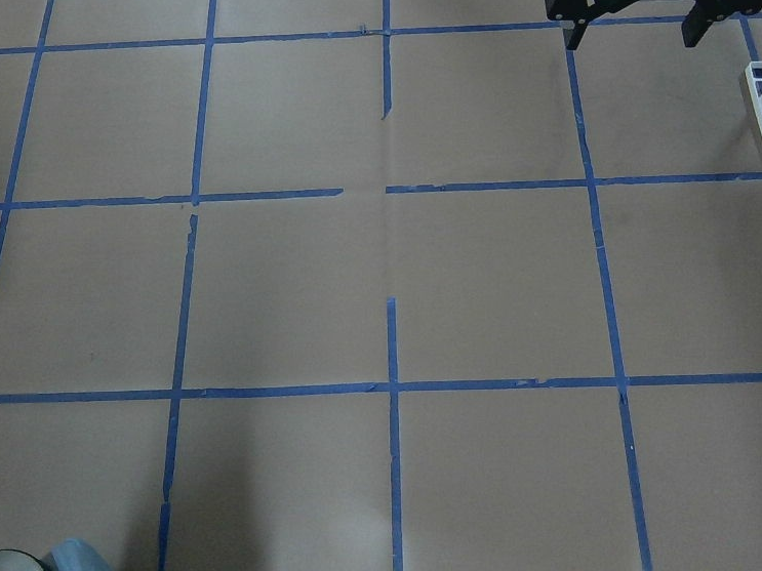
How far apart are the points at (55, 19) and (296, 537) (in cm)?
77.3
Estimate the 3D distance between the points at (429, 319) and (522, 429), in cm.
15.3
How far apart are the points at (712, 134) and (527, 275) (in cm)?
30.4
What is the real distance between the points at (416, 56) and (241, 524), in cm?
60.3
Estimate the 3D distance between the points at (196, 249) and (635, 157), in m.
0.548
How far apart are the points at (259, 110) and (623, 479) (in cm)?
61.0
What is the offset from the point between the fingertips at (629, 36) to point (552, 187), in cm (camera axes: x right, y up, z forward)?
1.7, -11.2, 30.9
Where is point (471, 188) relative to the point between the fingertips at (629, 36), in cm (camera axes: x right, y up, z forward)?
-8.1, -11.3, 31.3
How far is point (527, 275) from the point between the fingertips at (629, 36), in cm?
34.5
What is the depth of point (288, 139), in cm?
92.0
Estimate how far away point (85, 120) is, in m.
0.949
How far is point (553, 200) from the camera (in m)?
0.866
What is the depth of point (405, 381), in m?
0.788
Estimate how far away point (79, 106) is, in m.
0.958
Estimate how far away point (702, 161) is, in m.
0.873
